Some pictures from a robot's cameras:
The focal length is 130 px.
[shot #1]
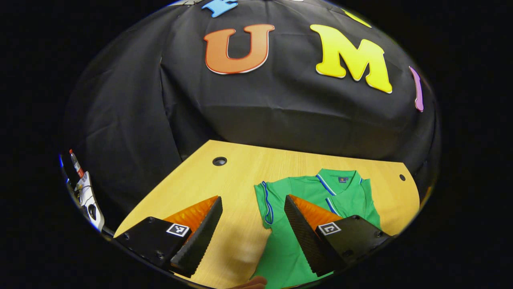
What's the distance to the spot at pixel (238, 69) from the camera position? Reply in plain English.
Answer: Around 37.6 centimetres.
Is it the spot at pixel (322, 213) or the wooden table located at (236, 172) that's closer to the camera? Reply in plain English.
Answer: Should be the spot at pixel (322, 213).
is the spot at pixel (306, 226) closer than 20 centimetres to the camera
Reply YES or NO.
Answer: YES
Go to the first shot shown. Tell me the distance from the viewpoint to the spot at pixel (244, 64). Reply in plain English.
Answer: The spot at pixel (244, 64) sits about 36.4 centimetres away.
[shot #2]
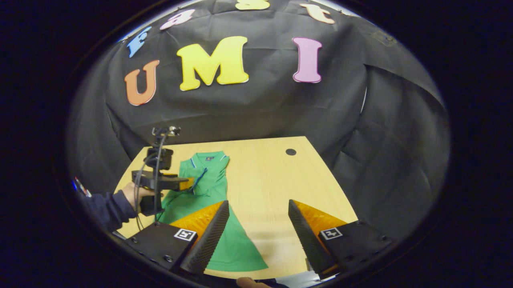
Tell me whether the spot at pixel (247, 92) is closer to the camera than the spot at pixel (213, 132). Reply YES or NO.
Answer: YES
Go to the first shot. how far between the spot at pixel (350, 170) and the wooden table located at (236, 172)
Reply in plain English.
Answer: Somewhere around 40.8 centimetres.
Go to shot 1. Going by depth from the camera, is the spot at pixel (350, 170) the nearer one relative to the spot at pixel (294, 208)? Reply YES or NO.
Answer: NO
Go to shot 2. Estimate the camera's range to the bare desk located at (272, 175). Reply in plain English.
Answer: Approximately 50.2 centimetres.
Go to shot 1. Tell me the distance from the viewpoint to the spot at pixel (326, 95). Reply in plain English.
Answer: Looks like 34.1 centimetres.
